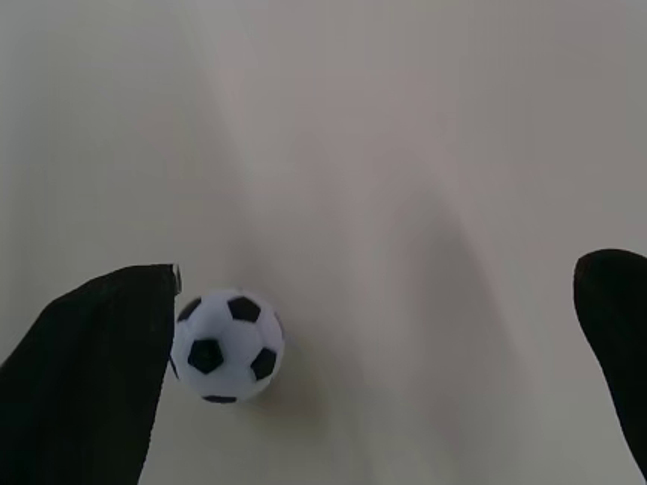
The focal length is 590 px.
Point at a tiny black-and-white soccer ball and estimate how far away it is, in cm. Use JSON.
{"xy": [225, 345], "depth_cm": 13.0}
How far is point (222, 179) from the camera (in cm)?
17.3
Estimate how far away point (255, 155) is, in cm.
18.0
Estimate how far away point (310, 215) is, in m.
0.167
